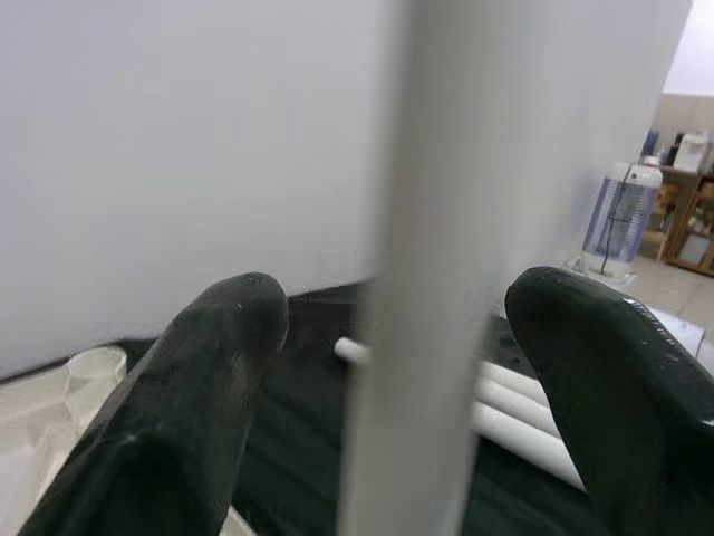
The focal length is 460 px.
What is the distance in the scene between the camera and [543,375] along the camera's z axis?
3.53 inches

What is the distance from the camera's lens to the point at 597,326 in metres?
0.073

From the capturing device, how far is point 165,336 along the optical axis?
0.227 ft

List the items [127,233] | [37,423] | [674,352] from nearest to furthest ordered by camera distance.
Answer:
1. [674,352]
2. [37,423]
3. [127,233]

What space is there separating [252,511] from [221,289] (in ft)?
1.180

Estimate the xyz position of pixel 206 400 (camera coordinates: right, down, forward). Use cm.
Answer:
(-2.1, 1.8, 6.1)

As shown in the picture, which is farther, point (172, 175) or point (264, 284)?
point (172, 175)

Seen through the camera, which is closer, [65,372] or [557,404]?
[557,404]

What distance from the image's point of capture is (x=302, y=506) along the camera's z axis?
390 millimetres

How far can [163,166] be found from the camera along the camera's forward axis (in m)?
0.515

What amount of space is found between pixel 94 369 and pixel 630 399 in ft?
1.872

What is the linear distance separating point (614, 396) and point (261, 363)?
59mm

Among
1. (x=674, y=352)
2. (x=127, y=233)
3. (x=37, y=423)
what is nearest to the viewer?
(x=674, y=352)

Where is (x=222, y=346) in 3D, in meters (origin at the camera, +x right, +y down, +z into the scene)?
(-0.021, 0.012, 0.070)

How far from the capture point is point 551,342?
86 mm

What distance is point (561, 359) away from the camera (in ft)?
0.270

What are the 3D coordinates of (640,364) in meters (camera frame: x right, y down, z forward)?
(0.039, 0.014, 0.064)

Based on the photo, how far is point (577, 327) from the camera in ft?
0.256

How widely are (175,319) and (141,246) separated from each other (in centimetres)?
50.0

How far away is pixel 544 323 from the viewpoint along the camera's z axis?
0.291 ft

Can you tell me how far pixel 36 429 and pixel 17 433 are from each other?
0.044 feet

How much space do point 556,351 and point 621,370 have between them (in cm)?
1.8

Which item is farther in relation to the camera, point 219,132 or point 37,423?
point 219,132
